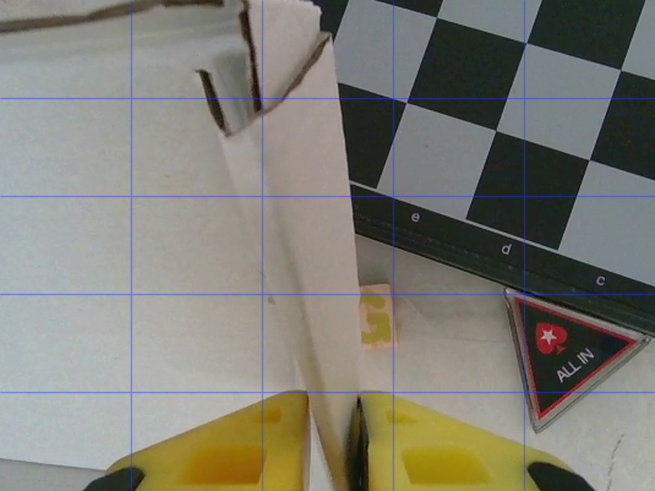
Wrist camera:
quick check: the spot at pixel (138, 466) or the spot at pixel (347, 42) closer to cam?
spot at pixel (138, 466)

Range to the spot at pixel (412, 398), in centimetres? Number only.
24.3

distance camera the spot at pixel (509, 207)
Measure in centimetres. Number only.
20.1

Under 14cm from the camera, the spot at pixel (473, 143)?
nope

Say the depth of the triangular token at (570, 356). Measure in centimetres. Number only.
22.8

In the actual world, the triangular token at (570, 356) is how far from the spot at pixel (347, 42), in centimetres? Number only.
17.9

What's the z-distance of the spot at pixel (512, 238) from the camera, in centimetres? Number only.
20.0

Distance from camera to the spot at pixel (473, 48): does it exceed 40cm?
nope

